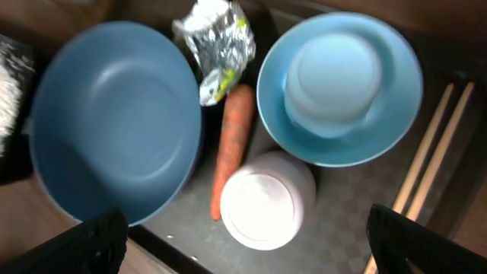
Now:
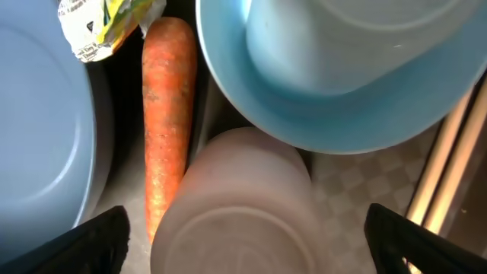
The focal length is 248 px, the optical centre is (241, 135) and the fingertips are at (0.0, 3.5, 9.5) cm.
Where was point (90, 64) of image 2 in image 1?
[202, 107]
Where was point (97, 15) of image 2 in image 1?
[215, 88]
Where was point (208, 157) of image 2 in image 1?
[253, 160]
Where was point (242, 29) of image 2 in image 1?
[282, 93]
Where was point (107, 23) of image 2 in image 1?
[219, 91]
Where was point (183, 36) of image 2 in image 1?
[248, 94]
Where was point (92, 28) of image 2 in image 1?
[212, 93]
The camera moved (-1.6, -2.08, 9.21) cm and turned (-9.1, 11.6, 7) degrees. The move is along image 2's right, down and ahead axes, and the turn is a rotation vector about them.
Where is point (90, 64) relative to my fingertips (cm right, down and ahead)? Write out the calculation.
Match in image 1: (202, 107)
Lens distortion: small
Without the rotation = (202, 107) rotated by (9.1, -11.6, -7) degrees = (140, 72)
Disparity in x = 140 - 90 = 50 px
Pixels from centre = 140 - 241 = -101 px
Depth = (focal length × move right - pixels from centre × move ahead) / disparity = (248 × (-1.6) - (-101) × 9.21) / 50 = (-396.8 - (-930.21)) / 50 = 533.41 / 50 = 10.7 cm
Right of the camera = (x - centre x) × depth / focal length = (90 - 241) × 10.7 / 248 = -6.5 cm
Down from the camera = (y - centre y) × depth / focal length = (64 - 135) × 10.7 / 248 = -3.1 cm
From the fingertips = (right, down, depth) - fingertips = (-6.5, -3.1, 10.7) - (0.0, 3.5, 9.5) = (-6.5, -6.6, 1.2) cm
Between the fingers? no
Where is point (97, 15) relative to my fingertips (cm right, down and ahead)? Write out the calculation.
Match in image 1: (215, 88)
Lens distortion: small
Without the rotation = (215, 88) rotated by (9.1, -11.6, -7) degrees = (151, 49)
Disparity in x = 151 - 97 = 54 px
Pixels from centre = 151 - 241 = -90 px
Depth = (focal length × move right - pixels from centre × move ahead) / disparity = (248 × (-1.6) - (-90) × 9.21) / 54 = (-396.8 - (-828.9)) / 54 = 432.1 / 54 = 8.0 cm
Right of the camera = (x - centre x) × depth / focal length = (97 - 241) × 8.0 / 248 = -4.6 cm
Down from the camera = (y - centre y) × depth / focal length = (15 - 135) × 8.0 / 248 = -3.9 cm
From the fingertips = (right, down, depth) - fingertips = (-4.6, -3.9, 8.0) - (0.0, 3.5, 9.5) = (-4.6, -7.4, -1.5) cm
Between the fingers? no
